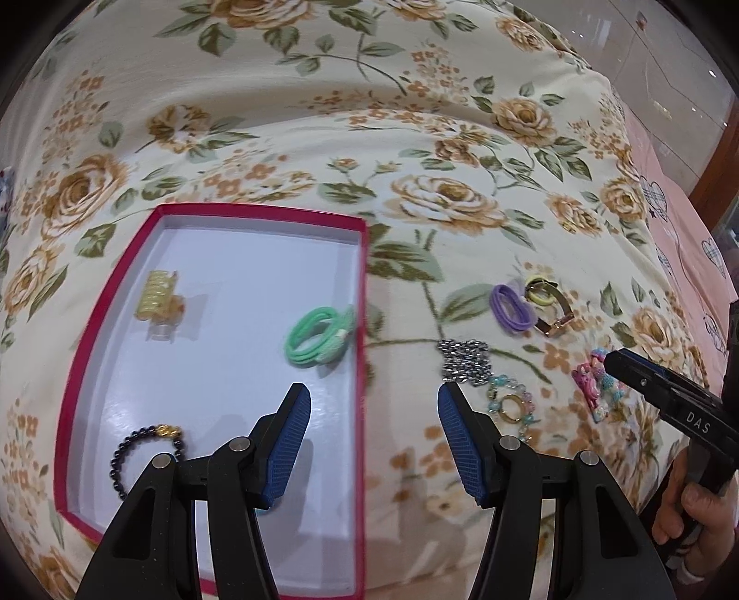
Does the flowered bedspread at (x=276, y=116) fall at a range of less than 630 mm from the camera?
yes

Estimate the camera's range to the pink clip at (x=595, y=387).
Roughly 202 mm.

At what distance from the camera does the spot at pixel (x=561, y=462) appear?
It's roughly 66 mm from the lens.

Along the viewing direction, how far away is the spot at pixel (x=220, y=372)?
About 175 mm.

